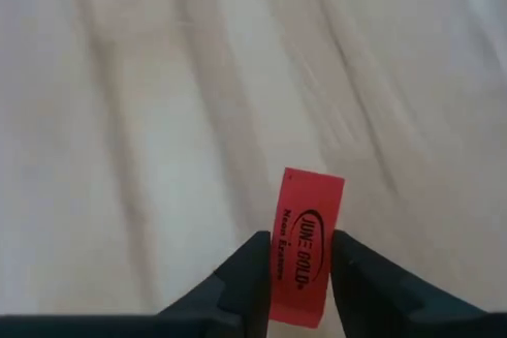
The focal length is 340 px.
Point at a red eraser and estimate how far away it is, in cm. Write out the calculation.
Location: (311, 191)
Endpoints: (290, 323), (313, 173)
Size in pixels = √((313 - 290)² + (323 - 173)²) = 152 px
Real size ≈ 4.7 cm
Distance = focal length × real size / size in pixels = 340 × 4.7 / 152 = 10.5 cm
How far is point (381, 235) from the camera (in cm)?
14.0
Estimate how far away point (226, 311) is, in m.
0.06
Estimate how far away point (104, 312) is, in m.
0.14
